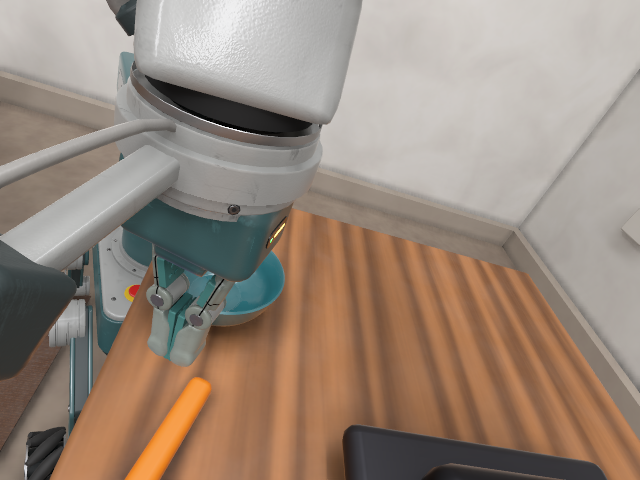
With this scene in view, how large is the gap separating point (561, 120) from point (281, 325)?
7.801 ft

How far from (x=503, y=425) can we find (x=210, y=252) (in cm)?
45.9

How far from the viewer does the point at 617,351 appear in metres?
1.85

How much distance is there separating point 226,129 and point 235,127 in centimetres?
5.7

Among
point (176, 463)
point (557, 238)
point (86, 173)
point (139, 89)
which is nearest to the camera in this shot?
point (139, 89)

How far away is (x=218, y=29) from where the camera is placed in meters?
0.10

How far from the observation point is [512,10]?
6.344ft

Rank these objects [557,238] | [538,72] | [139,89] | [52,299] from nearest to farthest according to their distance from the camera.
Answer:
[52,299], [139,89], [538,72], [557,238]

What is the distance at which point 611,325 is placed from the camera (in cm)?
190.9

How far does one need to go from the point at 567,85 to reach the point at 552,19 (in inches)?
14.15

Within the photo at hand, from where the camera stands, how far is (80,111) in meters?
2.07

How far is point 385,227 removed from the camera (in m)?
2.34

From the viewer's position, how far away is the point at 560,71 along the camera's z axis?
210.6cm

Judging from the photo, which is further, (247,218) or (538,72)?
(538,72)

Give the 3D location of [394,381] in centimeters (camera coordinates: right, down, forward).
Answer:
(8.5, 16.1, 46.7)

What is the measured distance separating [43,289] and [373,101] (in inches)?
88.20

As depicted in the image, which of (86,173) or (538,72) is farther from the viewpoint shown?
(538,72)

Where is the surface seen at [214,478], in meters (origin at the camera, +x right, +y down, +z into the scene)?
(-0.084, 0.189, 0.326)

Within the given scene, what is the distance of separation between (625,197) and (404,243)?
187.1 centimetres

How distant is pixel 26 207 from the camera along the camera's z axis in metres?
1.53

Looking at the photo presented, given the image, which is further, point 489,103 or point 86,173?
point 489,103

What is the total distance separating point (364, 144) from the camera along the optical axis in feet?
7.57

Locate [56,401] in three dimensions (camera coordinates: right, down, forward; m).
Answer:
(-0.670, 0.411, 1.045)
